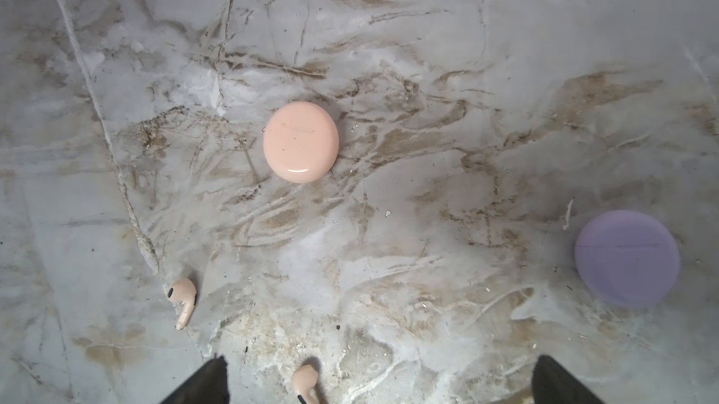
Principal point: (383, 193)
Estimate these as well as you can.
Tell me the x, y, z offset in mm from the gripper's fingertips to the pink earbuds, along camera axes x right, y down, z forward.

(-131, 15, 115)

